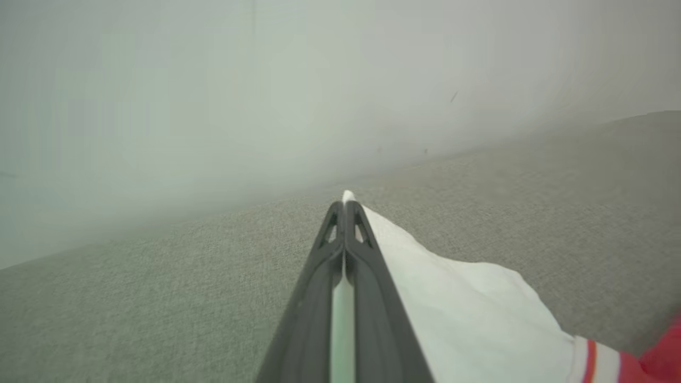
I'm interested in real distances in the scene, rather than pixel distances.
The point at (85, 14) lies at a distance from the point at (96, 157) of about 13.7 cm.
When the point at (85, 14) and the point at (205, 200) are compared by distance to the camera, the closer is the point at (85, 14).
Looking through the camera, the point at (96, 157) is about 26.4 cm away.
